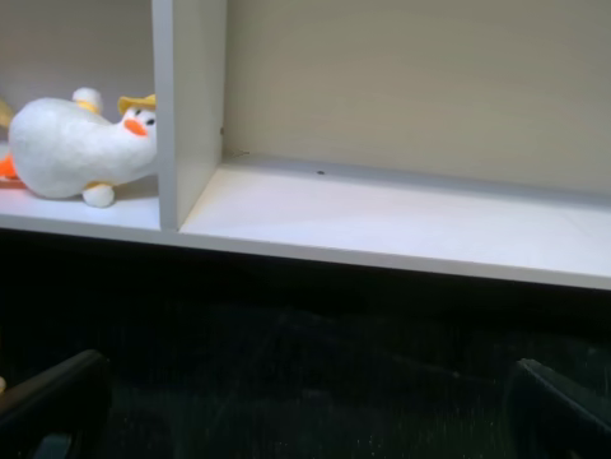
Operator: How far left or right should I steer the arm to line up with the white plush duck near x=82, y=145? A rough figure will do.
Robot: 0.17 metres left or so.
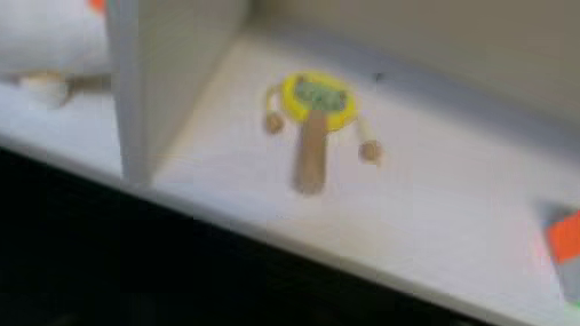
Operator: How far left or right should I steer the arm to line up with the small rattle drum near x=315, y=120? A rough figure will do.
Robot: 0.03 metres right or so.
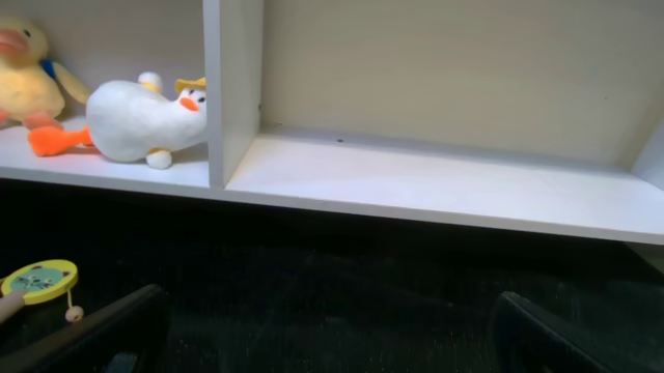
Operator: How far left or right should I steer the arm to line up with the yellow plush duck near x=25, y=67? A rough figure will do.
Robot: 0.33 metres left or so.
